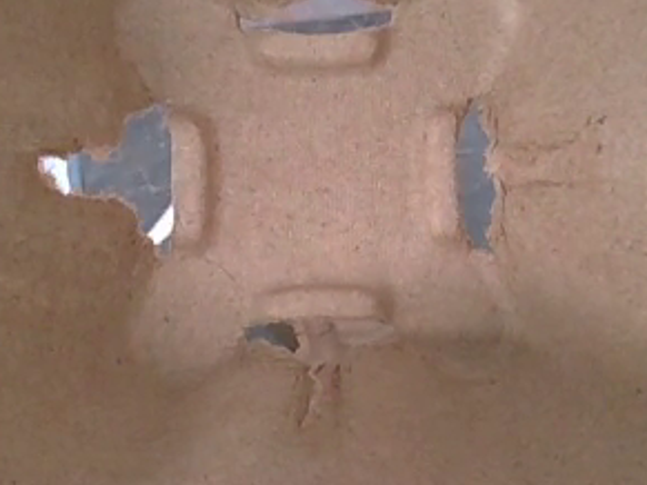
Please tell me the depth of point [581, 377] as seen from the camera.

Around 10.3 centimeters.

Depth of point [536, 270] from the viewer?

Around 11.2 centimeters.

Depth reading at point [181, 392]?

Around 11.4 centimeters.

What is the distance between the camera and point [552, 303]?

Around 10.9 centimeters.

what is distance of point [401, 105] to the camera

Around 12.5 centimeters.

